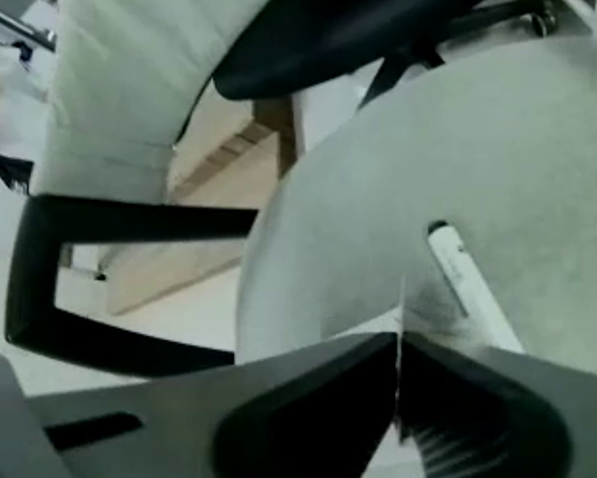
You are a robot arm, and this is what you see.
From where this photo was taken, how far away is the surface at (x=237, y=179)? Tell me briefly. Roughly 986 mm.
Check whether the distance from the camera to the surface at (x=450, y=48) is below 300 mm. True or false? False.
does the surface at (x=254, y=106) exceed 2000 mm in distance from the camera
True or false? False.
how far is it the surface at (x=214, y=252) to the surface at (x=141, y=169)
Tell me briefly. 754 mm or so.
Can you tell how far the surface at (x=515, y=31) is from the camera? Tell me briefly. About 462 mm from the camera.
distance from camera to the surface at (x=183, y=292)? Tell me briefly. 1378 mm.
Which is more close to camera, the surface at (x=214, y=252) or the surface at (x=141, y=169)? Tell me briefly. Going with the surface at (x=141, y=169).
